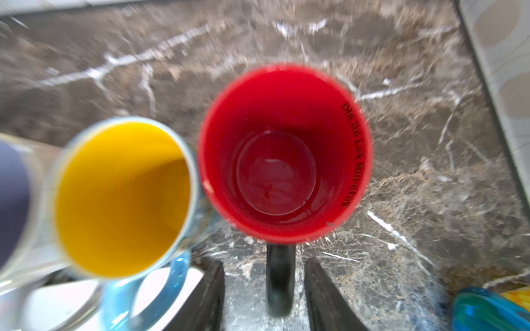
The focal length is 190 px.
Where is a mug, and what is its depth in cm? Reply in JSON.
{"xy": [256, 162], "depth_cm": 21.1}
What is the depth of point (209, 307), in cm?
6.9
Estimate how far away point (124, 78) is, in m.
0.243
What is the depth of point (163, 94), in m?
0.239
